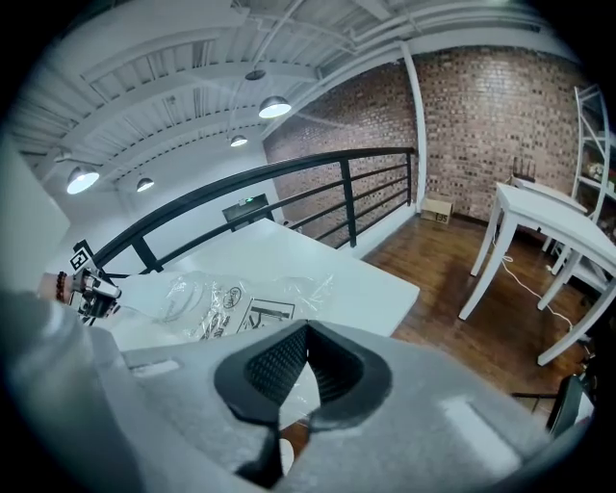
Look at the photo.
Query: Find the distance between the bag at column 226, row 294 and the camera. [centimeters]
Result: Roughly 25.5 cm.
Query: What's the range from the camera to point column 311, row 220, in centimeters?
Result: Roughly 106.1 cm.
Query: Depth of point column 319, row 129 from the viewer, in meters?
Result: Roughly 2.783 m.
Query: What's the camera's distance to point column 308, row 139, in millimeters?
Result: Roughly 3178 mm.
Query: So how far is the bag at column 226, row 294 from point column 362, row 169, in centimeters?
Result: Roughly 303.5 cm.
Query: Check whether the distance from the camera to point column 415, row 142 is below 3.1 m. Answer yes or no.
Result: Yes.
